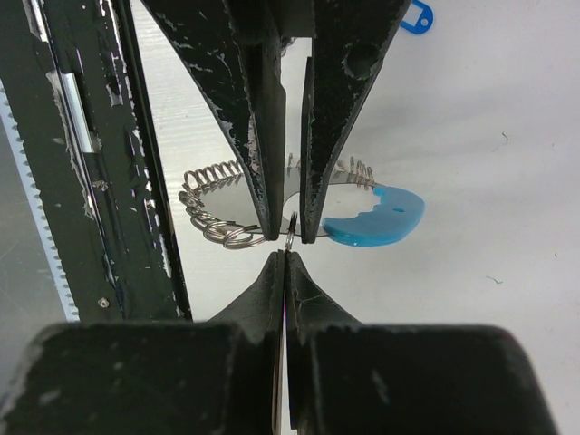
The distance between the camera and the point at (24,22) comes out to 29.5 centimetres.
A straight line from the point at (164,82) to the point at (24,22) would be 12.4 centimetres long.
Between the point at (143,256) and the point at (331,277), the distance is 19.0 centimetres.
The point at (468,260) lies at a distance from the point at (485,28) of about 20.0 centimetres.
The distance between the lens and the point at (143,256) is 35.6 centimetres.
